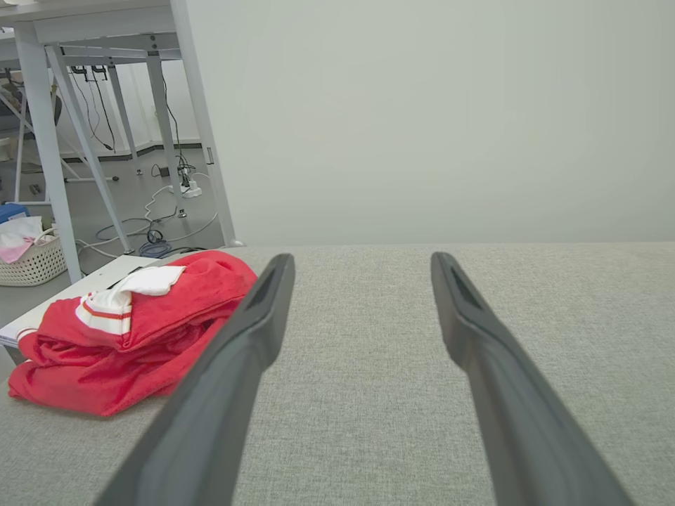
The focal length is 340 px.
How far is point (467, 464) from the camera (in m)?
0.209
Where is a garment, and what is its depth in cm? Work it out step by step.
Position in the image: (137, 330)
Endpoints: (114, 283), (155, 396)
Size in pixels = √((155 − 114)² + (396 − 283)²) = 120 px
Actual size ≈ 9.0 cm
Depth = focal length × actual size / size in pixels = 340 × 9.0 / 120 = 25.5 cm
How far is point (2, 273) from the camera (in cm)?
108.5
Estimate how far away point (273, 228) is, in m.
0.767
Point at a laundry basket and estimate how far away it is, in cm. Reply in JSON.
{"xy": [21, 256], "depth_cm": 105.0}
